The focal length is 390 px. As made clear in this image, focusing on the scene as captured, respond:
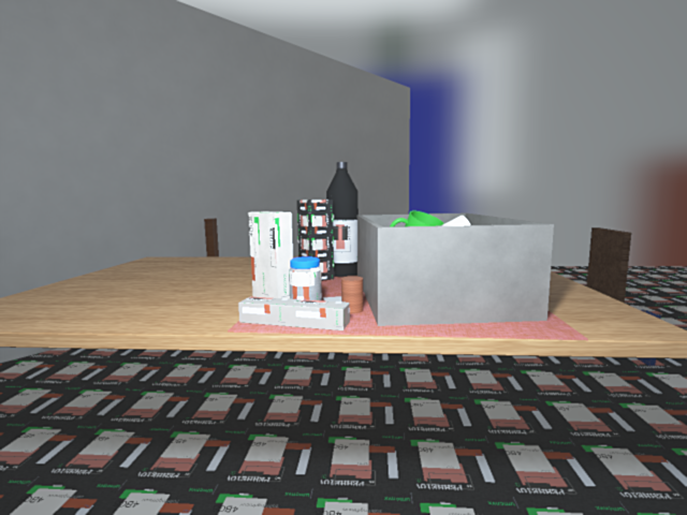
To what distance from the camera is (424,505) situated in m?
1.27

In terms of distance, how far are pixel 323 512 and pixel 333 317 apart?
3.053 feet

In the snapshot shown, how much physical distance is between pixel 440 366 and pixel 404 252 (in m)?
1.81

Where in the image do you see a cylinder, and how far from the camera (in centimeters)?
[352, 293], 74.6 centimeters

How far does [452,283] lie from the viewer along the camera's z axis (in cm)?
67.4

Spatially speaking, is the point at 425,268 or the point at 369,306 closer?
the point at 425,268

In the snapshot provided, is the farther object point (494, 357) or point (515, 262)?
point (494, 357)

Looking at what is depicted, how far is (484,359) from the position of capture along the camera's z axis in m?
2.37

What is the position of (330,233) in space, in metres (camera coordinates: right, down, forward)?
(-0.035, -0.063, 1.032)

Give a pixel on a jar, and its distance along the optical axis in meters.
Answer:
(305,279), 0.739 meters

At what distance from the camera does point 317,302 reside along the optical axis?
2.295 feet

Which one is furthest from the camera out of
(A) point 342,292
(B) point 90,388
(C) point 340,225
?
(B) point 90,388

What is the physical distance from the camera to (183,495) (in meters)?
1.34

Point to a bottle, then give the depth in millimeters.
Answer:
[344,221], 1057 millimeters

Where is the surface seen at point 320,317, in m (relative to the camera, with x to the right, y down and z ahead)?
(-0.039, 0.101, 0.665)

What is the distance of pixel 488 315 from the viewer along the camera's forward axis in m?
0.69

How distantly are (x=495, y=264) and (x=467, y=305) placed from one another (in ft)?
0.28

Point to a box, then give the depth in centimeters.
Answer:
(317, 233), 101.2 centimeters

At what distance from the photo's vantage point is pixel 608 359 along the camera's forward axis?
2347 mm

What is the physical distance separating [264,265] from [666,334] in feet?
2.33

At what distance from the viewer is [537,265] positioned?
2.221 ft
